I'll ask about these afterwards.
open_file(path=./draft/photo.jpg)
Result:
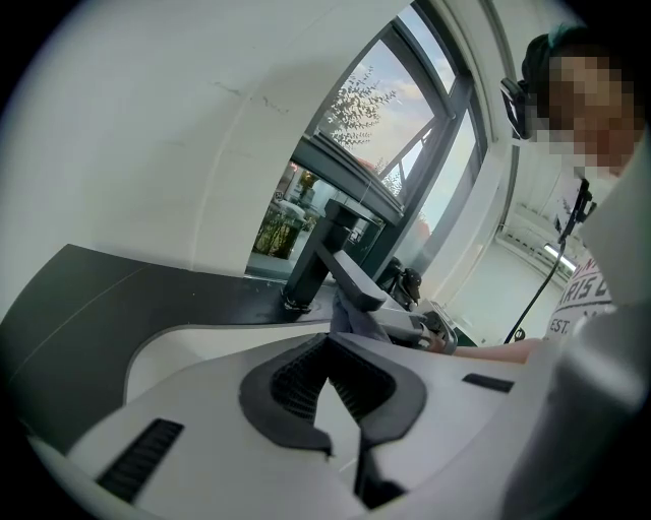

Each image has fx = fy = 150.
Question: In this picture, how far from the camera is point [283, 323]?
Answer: The depth is 212 millimeters.

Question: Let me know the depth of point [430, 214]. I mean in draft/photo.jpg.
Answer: 1196 millimeters, roughly.

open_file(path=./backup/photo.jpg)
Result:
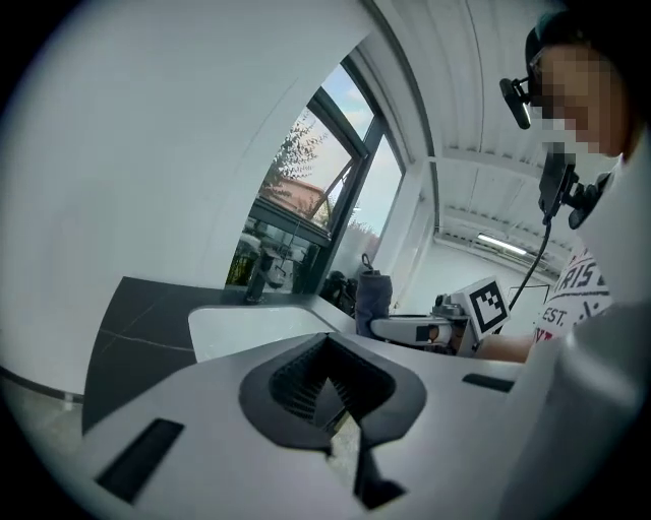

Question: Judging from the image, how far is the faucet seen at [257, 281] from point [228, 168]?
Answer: Best guess: 367 millimeters.

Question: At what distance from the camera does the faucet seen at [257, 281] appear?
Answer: It's 484 millimeters away.

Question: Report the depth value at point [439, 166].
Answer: 1700 millimeters from the camera.

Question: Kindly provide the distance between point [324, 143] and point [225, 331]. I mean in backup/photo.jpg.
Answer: About 1219 millimeters apart.

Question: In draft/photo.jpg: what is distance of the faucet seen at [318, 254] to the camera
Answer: 219 millimeters or so.

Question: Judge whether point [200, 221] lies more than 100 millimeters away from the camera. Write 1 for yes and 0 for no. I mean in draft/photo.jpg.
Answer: 1

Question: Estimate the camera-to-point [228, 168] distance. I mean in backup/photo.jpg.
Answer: The depth is 382 millimeters.

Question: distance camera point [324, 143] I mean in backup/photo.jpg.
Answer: Around 955 millimeters.

